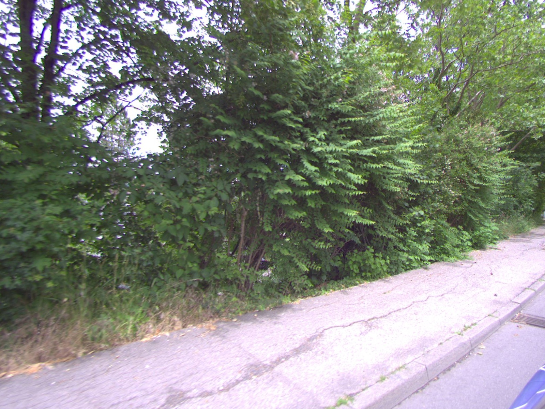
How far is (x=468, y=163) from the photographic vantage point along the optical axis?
348 inches

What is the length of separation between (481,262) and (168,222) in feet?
22.3

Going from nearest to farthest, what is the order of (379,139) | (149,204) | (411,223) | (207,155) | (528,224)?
(149,204), (207,155), (379,139), (411,223), (528,224)

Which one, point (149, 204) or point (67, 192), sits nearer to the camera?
point (67, 192)

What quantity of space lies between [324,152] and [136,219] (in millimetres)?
2494

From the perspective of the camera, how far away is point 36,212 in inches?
115

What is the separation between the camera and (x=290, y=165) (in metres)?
4.38

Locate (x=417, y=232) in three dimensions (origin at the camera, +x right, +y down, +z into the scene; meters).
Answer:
(3.02, 0.57, 7.00)

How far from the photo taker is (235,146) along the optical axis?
4.38 metres

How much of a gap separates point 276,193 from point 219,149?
927mm

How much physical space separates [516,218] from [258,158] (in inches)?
615

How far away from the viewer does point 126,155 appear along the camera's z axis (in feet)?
13.3

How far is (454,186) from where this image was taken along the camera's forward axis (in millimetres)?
8368

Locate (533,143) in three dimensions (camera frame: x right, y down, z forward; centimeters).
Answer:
(1751, -394, 2231)

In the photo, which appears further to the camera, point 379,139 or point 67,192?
point 379,139

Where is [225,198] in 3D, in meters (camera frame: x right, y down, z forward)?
(-0.63, -0.08, 4.56)

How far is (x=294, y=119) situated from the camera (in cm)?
446

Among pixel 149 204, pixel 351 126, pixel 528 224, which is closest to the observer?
pixel 149 204

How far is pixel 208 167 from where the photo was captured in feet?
13.5

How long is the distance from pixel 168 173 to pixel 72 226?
1082 mm

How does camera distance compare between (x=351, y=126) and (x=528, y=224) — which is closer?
(x=351, y=126)

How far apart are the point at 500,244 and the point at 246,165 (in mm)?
9182

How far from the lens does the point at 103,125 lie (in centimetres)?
796
